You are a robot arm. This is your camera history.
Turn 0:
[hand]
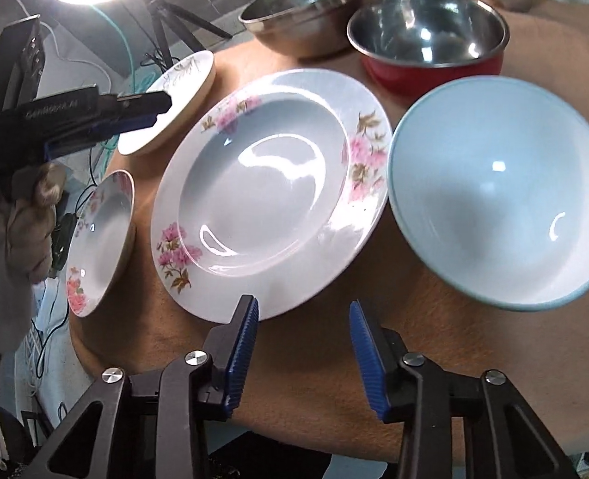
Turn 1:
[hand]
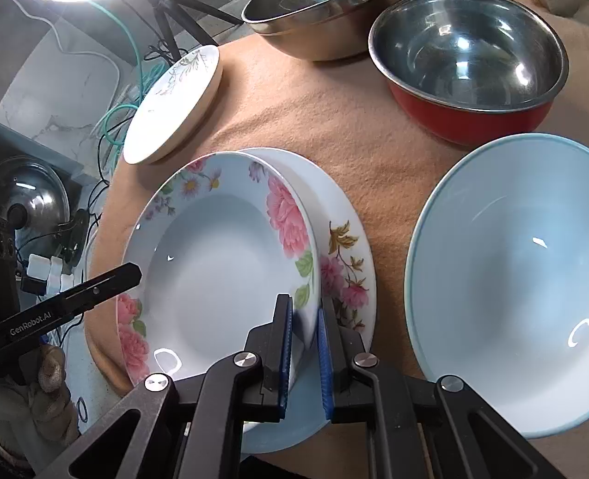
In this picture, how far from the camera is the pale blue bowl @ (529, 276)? ~98 mm
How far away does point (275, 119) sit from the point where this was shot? ~220 mm
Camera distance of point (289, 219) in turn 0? ~194 mm
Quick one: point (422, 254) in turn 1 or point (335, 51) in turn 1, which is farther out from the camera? point (335, 51) in turn 1
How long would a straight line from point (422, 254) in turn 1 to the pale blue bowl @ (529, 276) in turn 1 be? ~67 mm
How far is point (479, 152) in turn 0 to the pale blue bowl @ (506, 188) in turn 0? ~27 mm
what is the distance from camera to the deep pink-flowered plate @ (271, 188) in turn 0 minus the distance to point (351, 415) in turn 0 ~71 mm
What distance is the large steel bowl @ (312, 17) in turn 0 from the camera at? ~189 mm
